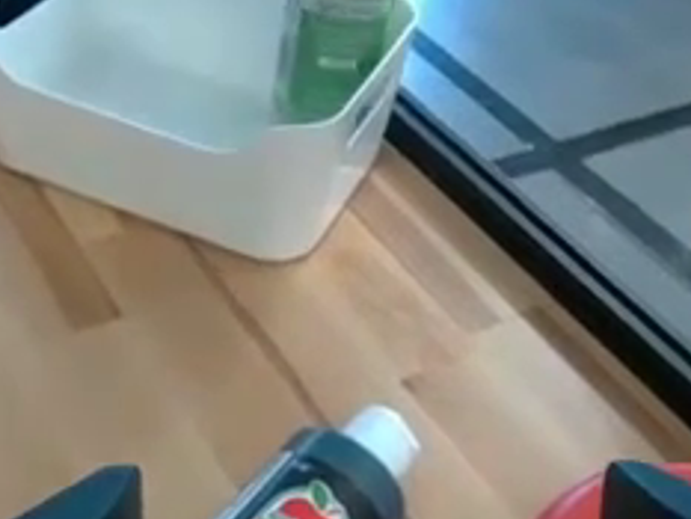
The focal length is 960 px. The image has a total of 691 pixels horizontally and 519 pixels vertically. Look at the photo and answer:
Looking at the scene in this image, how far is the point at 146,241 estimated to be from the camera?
0.455m

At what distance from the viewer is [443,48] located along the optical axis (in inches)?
93.04

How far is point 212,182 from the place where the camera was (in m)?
0.432

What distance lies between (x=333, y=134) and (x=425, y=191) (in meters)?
0.107

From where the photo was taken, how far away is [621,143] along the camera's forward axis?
2.137m

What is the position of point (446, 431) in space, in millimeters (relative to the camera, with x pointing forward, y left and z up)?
(389, -40, -70)

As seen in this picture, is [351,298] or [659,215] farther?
[659,215]

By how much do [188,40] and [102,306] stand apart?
186 millimetres

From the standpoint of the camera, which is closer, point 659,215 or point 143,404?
point 143,404

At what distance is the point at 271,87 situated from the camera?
1.733 feet

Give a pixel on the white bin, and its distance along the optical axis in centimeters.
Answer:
(155, 84), 54.2 centimeters

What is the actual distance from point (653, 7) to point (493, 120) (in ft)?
2.576

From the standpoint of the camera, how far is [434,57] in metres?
2.335

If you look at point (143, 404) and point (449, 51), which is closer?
point (143, 404)

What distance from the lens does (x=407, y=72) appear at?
2.265 m

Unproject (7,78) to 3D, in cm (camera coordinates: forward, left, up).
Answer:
(43.8, 15.3, 8.1)

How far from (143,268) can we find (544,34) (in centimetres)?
219.3

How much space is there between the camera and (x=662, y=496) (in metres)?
0.094
